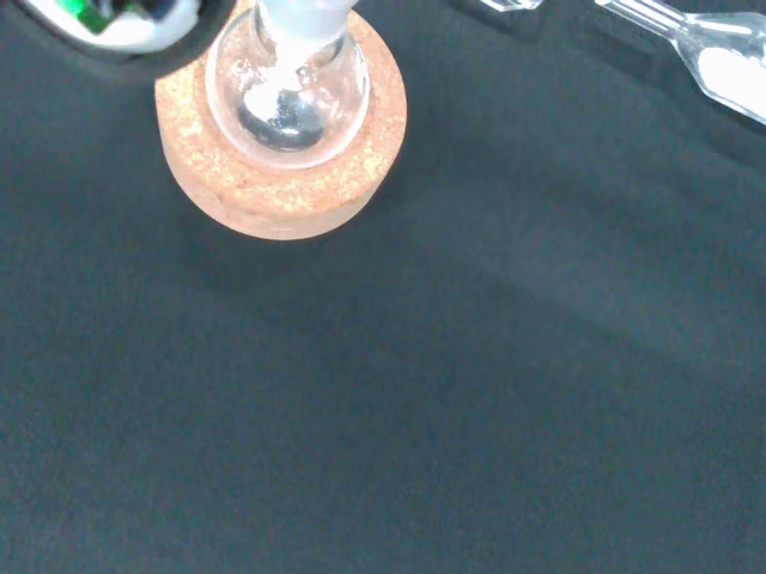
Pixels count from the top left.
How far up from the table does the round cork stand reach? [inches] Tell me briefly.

The round cork stand rises 1.2 inches from the table.

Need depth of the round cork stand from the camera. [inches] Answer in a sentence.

The round cork stand appears at a camera distance of 8.7 inches.

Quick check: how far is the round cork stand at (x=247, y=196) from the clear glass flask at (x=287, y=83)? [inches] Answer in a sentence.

The distance from the round cork stand at (x=247, y=196) to the clear glass flask at (x=287, y=83) is 1.4 inches.

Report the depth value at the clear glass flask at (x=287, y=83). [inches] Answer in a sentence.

The distance from the camera to the clear glass flask at (x=287, y=83) is 8.2 inches.

